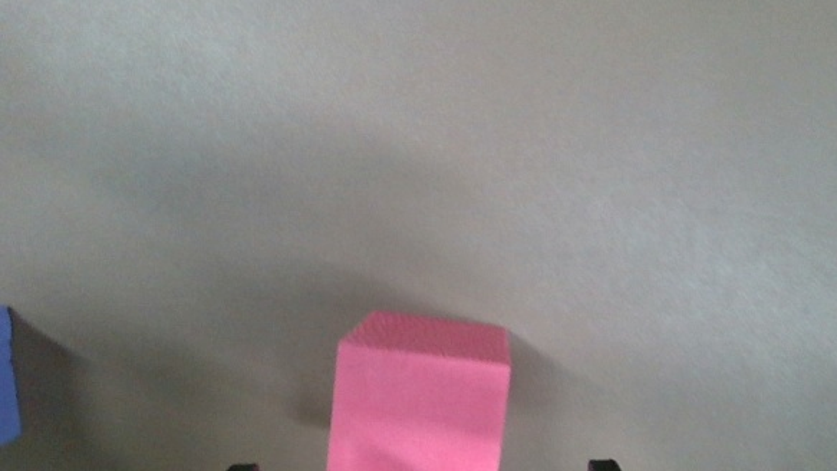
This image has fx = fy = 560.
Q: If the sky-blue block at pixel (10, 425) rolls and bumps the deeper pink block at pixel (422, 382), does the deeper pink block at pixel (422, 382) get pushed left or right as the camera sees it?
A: Right.
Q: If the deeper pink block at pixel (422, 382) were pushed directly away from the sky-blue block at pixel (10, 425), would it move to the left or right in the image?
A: Right.
